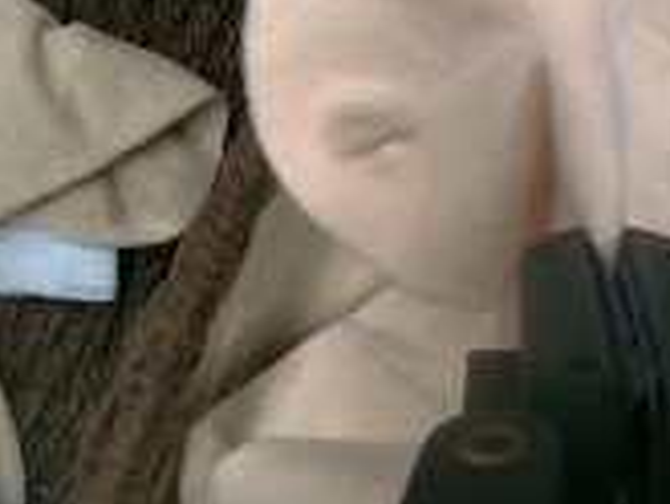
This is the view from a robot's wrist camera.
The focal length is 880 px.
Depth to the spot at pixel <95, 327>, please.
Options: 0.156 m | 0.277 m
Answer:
0.277 m
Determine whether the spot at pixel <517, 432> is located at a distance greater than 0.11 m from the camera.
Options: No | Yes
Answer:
No
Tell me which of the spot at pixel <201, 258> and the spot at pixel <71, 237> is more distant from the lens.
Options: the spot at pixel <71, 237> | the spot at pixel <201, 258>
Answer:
the spot at pixel <71, 237>
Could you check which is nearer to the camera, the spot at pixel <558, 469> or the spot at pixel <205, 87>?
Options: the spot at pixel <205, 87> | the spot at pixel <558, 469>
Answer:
the spot at pixel <558, 469>
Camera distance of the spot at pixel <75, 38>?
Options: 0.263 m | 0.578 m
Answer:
0.263 m
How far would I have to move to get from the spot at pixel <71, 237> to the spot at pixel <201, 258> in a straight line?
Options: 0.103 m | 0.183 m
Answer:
0.103 m
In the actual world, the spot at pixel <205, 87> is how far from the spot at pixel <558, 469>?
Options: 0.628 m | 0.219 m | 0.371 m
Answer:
0.219 m
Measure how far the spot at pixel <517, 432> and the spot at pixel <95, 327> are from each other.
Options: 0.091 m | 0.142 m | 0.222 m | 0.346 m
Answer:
0.222 m
